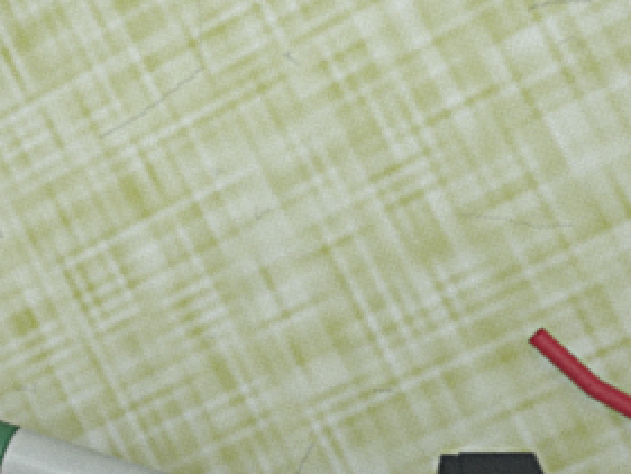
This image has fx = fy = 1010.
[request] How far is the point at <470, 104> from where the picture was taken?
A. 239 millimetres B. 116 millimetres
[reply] A
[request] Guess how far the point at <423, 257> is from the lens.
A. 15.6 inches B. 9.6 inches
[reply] B
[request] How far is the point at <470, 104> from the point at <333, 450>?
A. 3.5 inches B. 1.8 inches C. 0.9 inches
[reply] A
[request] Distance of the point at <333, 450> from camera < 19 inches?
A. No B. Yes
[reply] B
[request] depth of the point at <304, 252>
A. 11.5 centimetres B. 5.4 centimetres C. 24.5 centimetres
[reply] C
